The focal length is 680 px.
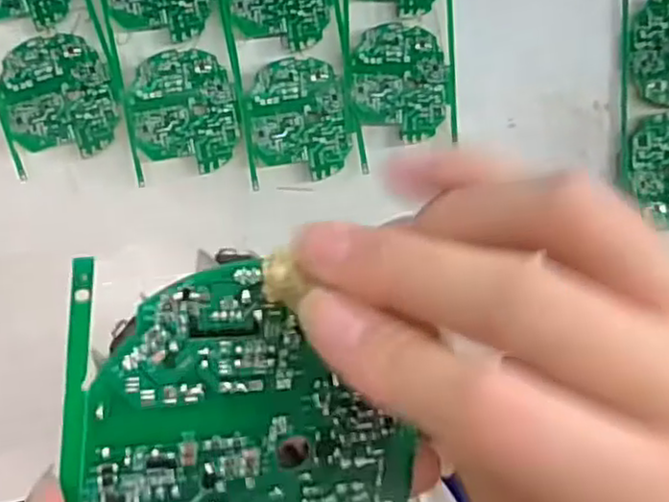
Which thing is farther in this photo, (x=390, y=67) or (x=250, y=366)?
(x=390, y=67)

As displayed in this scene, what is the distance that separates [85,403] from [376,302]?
2.79 inches

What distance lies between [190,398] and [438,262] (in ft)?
0.233

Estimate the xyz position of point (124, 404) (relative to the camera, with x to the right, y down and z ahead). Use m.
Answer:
(-0.049, 0.035, 0.157)

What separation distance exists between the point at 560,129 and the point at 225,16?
30.5cm

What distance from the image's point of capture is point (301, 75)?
0.533m

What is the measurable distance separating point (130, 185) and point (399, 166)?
1.307 feet

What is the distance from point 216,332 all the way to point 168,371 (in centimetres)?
1.4

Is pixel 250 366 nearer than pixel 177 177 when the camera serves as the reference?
Yes

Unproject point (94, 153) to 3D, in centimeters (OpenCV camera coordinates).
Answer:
(-18.8, -7.7, 50.3)

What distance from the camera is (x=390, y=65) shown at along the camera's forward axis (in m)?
0.548

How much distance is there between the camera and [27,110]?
1.588 feet

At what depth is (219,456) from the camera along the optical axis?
0.171m

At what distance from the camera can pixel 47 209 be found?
0.511 m

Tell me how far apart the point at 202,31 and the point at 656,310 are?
1.529 ft

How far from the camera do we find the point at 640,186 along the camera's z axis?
609 millimetres

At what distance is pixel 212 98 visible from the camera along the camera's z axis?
519 millimetres

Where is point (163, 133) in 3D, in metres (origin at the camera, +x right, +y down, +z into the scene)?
(-0.135, -0.093, 0.509)

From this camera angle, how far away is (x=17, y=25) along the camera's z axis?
49.4cm

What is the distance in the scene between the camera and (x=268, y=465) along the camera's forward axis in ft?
0.582
